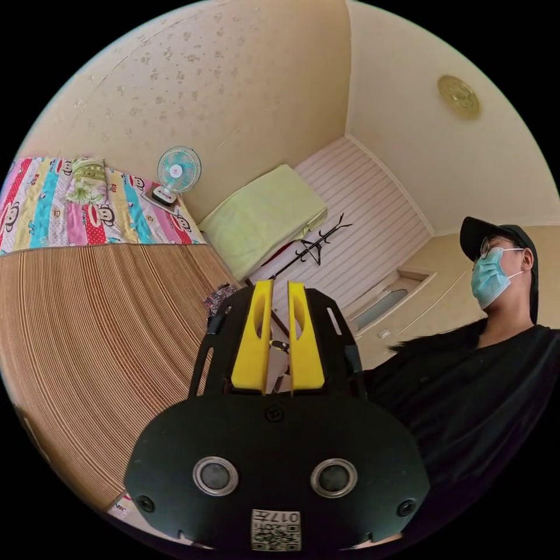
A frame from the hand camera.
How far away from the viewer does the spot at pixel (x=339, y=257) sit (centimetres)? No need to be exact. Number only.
279
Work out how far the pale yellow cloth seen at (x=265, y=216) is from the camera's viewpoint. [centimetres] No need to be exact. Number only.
240
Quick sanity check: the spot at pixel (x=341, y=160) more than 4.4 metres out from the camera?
No
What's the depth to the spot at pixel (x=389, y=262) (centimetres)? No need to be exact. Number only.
266
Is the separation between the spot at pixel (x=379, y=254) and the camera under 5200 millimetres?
Yes
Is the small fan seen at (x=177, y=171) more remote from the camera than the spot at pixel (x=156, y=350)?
Yes
